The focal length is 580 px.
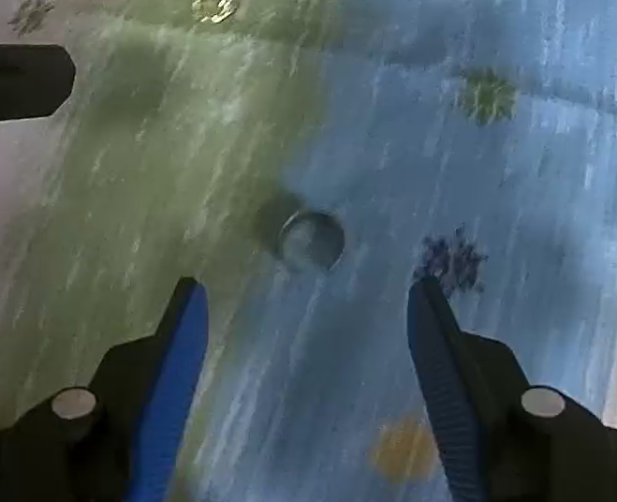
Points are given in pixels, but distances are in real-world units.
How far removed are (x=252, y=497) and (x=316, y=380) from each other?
43mm

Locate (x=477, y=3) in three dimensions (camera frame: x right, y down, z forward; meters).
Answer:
(0.064, -0.090, 0.193)

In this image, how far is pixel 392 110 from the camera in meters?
0.188

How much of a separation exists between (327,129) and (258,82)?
0.100 feet

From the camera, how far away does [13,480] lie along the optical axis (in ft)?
0.221

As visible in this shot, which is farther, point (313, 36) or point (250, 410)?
point (313, 36)

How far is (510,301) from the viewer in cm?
17.1

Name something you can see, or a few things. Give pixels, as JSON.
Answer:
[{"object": "silver ring", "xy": [309, 241]}]

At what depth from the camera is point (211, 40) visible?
20.1 cm

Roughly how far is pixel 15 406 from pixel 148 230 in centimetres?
8.1

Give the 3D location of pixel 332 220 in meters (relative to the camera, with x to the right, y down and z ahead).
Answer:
(0.008, -0.010, 0.183)

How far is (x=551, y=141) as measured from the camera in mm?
180

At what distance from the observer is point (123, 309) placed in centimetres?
18.4

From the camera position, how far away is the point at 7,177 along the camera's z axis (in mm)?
197

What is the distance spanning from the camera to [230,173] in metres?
0.190

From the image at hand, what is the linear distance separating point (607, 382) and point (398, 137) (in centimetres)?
10.6
